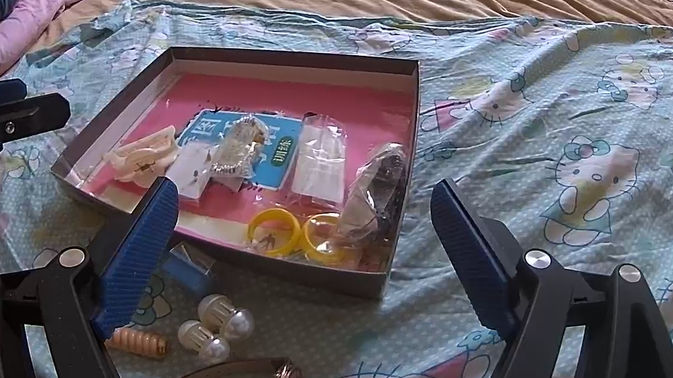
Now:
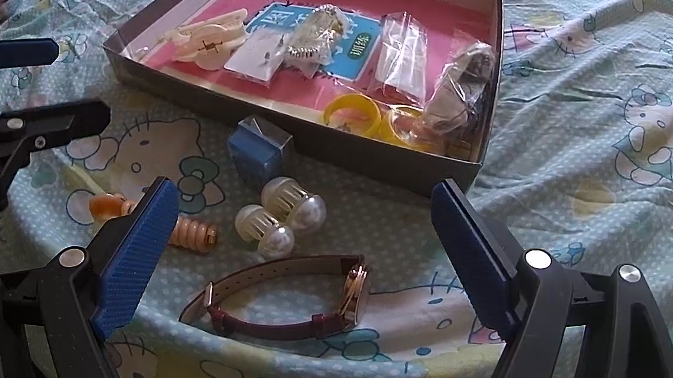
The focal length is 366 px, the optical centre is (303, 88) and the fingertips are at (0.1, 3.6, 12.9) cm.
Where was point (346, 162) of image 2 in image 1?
[272, 271]
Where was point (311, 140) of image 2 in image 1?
[236, 258]
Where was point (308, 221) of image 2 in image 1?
[240, 331]
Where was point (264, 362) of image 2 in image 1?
out of view
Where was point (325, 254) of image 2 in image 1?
[259, 356]
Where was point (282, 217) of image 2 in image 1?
[216, 330]
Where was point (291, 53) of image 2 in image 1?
[216, 171]
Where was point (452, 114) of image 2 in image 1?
[363, 222]
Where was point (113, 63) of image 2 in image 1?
[62, 185]
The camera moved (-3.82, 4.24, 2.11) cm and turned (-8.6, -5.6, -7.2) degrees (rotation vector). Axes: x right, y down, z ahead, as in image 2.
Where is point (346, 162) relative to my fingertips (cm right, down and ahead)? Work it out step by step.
In image 1: (272, 271)
Lens distortion: too large to triangulate
Depth ≈ 21.4 cm
Right of the camera = (x − centre x) × depth / focal length = (346 − 303) × 21.4 / 366 = 2.5 cm
Down from the camera = (y − centre y) × depth / focal length = (162 − 88) × 21.4 / 366 = 4.3 cm
Offset = (right, down, depth) − fingertips = (2.5, 4.3, 21.4) − (0.1, 3.6, 12.9) = (2.4, 0.7, 8.5) cm
Between the fingers? no
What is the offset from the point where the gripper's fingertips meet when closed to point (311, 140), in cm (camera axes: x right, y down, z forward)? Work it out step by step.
In image 1: (236, 258)
Lens distortion: too large to triangulate
Depth ≈ 21.3 cm
Right of the camera = (x − centre x) × depth / focal length = (311 − 303) × 21.3 / 366 = 0.5 cm
Down from the camera = (y − centre y) × depth / focal length = (140 − 88) × 21.3 / 366 = 3.0 cm
Offset = (right, down, depth) − fingertips = (0.5, 3.0, 21.3) − (0.1, 3.6, 12.9) = (0.4, -0.6, 8.4) cm
Between the fingers? no
